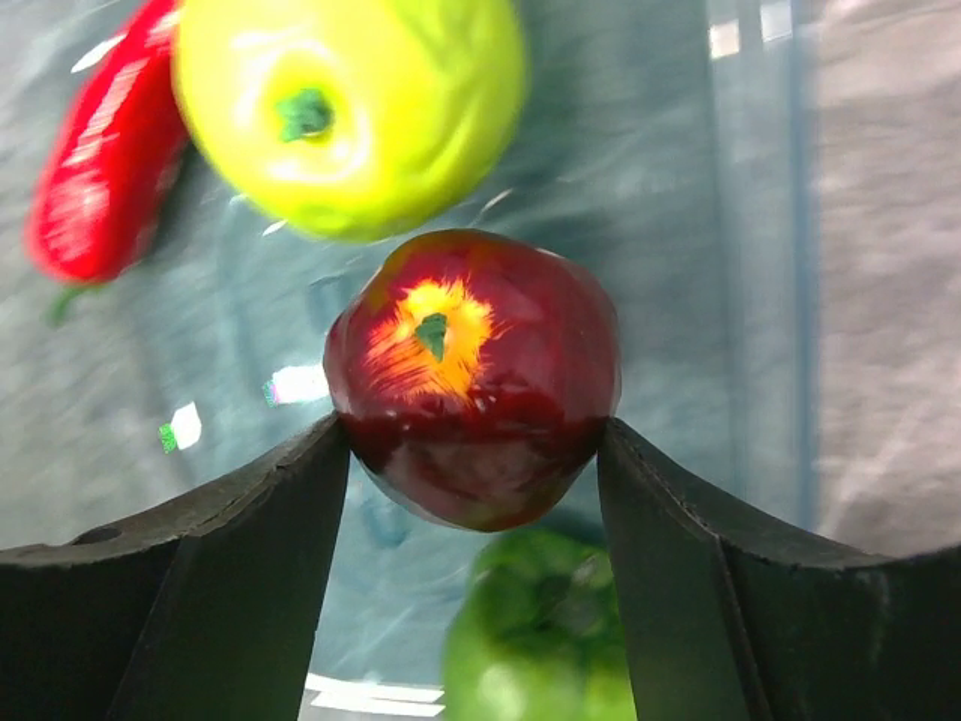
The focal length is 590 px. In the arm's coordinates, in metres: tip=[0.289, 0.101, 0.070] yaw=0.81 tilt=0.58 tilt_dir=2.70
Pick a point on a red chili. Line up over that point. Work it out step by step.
Red chili: at (108, 176)
Where the gripper would land: (470, 430)
Offset right in the picture ≈ -0.121 m
Offset up in the picture ≈ 0.060 m
Picture right, in the arm's axes = (cos(yaw), sin(yaw)) = (cos(0.81), sin(0.81)) = (0.689, 0.724)
Picture up, in the arm's axes = (-sin(yaw), cos(yaw)) = (-0.724, 0.689)
Move = offset right × picture right + offset up × picture up = -0.121 × (0.689, 0.724) + 0.060 × (-0.724, 0.689) = (-0.127, -0.046) m
New position = tip + move = (0.289, 0.101) + (-0.127, -0.046) = (0.162, 0.055) m
Distance to move = √((-0.127)² + (-0.046)²) = 0.135 m
Lined up already (within 0.02 m)? 0.135 ≥ 0.02, so no
